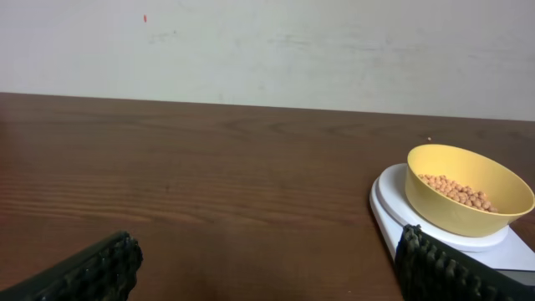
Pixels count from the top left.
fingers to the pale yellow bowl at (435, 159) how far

approx. 32.4 cm

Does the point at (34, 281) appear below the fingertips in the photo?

yes

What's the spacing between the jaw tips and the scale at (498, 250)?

approx. 30.9 cm

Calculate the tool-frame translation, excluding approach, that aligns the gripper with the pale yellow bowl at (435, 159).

right: 21.0 cm; down: 8.7 cm

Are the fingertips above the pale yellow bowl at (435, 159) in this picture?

no

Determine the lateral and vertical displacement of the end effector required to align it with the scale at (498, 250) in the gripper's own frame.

right: 23.8 cm; down: 14.3 cm

